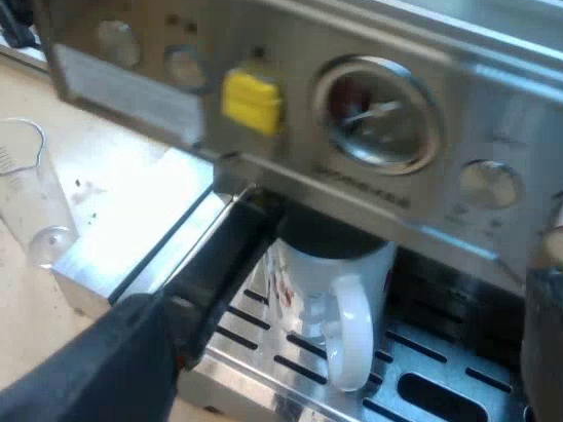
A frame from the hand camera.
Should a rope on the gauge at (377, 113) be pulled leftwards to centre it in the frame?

yes

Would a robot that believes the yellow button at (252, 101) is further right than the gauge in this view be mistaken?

yes

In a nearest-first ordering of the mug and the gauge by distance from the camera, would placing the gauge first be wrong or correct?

correct

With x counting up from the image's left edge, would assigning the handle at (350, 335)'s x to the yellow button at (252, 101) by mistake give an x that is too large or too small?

too large

